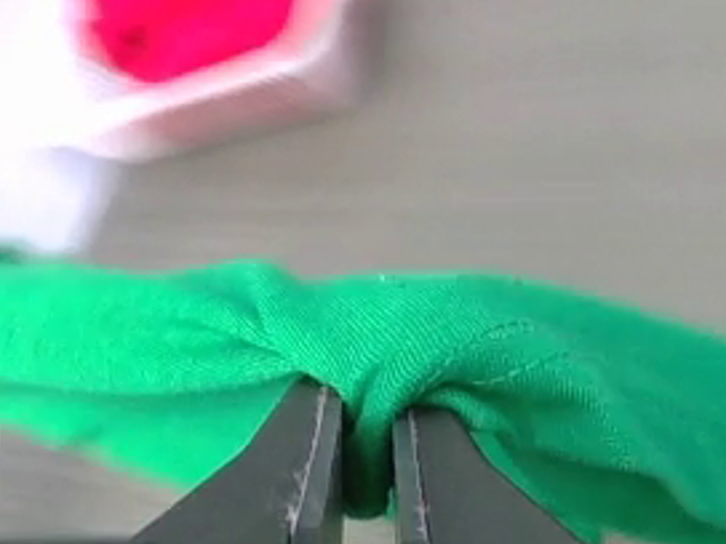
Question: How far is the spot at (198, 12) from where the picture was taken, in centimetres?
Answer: approx. 99.1 centimetres

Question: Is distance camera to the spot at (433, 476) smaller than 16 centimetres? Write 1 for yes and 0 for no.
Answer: 1

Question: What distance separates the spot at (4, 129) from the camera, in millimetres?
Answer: approx. 1023 millimetres

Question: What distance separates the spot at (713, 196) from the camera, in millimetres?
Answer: approx. 676 millimetres

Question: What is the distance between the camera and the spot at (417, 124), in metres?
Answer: approx. 0.852 metres

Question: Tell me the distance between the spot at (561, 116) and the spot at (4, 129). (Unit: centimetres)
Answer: approx. 55.7 centimetres

